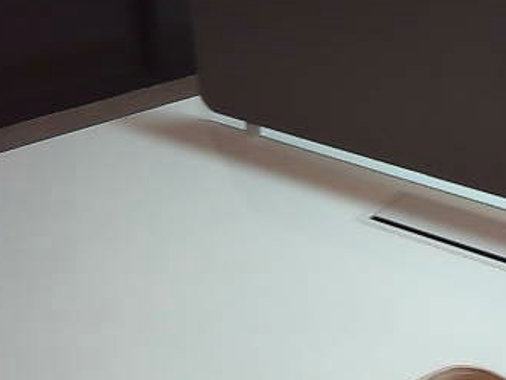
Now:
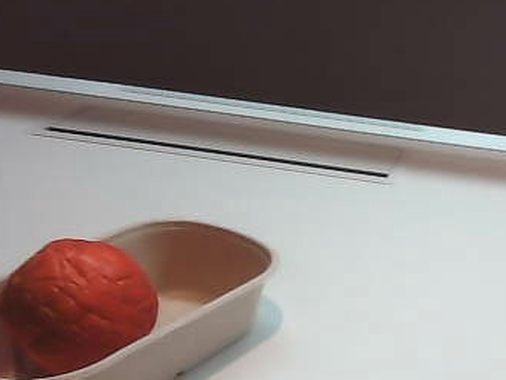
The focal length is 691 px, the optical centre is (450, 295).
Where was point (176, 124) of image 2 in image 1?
[471, 221]
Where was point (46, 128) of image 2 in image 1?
[371, 217]
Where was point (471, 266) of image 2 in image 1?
out of view
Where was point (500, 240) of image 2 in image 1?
out of view
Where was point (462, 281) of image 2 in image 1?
out of view
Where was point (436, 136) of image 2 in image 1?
out of view
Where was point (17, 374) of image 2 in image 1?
out of view
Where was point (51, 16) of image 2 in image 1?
[389, 118]
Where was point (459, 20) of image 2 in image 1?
out of view
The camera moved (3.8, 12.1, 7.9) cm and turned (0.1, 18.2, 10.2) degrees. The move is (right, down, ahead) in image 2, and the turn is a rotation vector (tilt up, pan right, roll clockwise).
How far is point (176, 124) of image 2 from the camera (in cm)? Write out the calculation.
In image 1: (471, 221)
Lens distortion: small
Corrected for the turn = (471, 221) rotated by (-0.1, -18.2, -10.2) degrees = (233, 236)
Parallax in y = 236 - 124 = 112 px
Pixels from centre = 236 - 295 = -59 px
Depth = (focal length * move down - pixels from centre * move ahead) / parallax = (691 * 12.1 - (-59) * 7.9) / 112 = (8361.1 - (-466.1)) / 112 = 8827.2 / 112 = 78.8 cm
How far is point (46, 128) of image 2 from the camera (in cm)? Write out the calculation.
In image 1: (371, 217)
Lens distortion: small
Corrected for the turn = (371, 217) rotated by (-0.1, -18.2, -10.2) degrees = (119, 248)
Parallax in y = 248 - 128 = 120 px
Pixels from centre = 248 - 295 = -47 px
Depth = (focal length * move down - pixels from centre * move ahead) / parallax = (691 * 12.1 - (-47) * 7.9) / 120 = (8361.1 - (-371.3)) / 120 = 8732.4 / 120 = 72.8 cm
